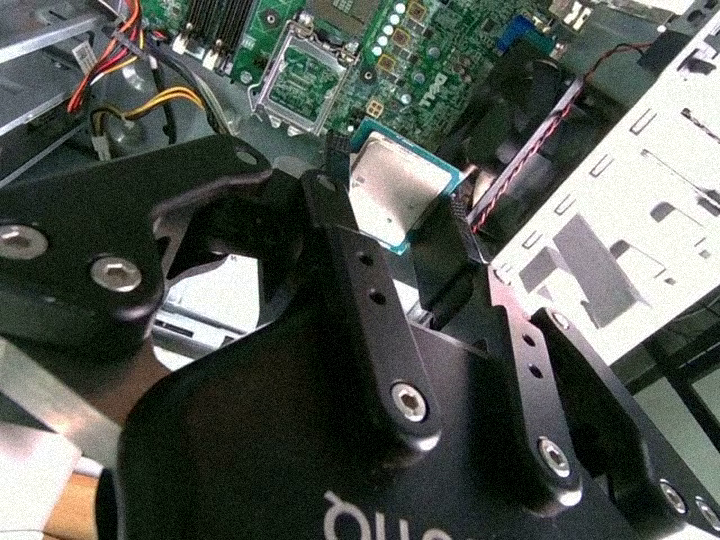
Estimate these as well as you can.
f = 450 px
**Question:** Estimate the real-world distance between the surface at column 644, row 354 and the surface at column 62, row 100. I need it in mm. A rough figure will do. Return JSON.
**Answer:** {"value_mm": 2000}

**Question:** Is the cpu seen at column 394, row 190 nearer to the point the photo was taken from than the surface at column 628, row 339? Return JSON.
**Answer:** {"value": true}

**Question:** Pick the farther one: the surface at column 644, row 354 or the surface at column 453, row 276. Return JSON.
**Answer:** {"value": "surface at column 644, row 354"}

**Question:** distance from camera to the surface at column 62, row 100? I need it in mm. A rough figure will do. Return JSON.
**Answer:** {"value_mm": 287}

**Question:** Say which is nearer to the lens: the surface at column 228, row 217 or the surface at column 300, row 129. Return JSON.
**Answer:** {"value": "surface at column 228, row 217"}

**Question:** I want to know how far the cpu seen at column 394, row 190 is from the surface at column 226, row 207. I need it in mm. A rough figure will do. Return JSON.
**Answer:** {"value_mm": 65}

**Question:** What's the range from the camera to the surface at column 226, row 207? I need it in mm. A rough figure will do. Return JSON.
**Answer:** {"value_mm": 105}

